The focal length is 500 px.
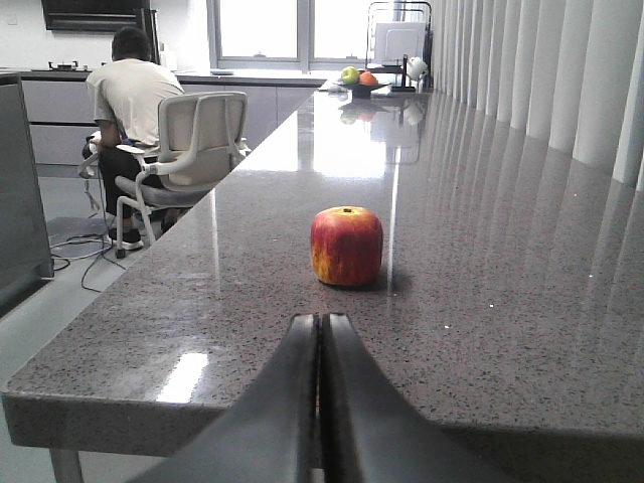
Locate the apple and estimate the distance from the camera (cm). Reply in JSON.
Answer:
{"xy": [347, 247], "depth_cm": 41.8}

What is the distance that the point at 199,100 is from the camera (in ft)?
6.640

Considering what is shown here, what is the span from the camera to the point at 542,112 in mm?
1217

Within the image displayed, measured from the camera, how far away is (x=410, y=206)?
26.70 inches

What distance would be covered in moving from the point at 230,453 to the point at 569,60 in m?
1.167

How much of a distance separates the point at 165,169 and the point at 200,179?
0.200 meters

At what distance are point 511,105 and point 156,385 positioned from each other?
4.643 feet

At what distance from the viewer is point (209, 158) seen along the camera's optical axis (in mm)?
2235

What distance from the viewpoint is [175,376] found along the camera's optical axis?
0.316 m

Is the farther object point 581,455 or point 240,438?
point 581,455

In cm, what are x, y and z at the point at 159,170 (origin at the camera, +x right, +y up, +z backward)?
(-67.5, 23.6, -209.5)

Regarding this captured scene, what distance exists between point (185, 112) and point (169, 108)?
0.225 feet

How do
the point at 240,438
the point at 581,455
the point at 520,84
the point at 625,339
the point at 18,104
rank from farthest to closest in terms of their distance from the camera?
the point at 18,104
the point at 520,84
the point at 625,339
the point at 581,455
the point at 240,438

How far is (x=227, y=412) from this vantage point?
82 millimetres

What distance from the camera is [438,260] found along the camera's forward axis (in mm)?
502

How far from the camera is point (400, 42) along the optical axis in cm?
295.3

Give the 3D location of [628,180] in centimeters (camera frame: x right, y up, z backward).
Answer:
(48.8, 7.3, -79.1)

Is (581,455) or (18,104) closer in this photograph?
(581,455)
